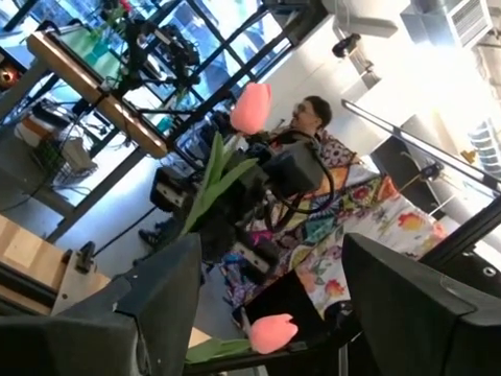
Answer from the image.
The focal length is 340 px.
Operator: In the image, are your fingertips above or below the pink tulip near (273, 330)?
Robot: Above.
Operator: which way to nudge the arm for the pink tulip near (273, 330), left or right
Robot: Right.
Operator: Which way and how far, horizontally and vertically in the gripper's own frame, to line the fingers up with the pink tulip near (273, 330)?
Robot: 2.1 cm to the right / 18.9 cm down.
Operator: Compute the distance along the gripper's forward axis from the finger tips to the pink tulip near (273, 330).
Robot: 17.1 cm.
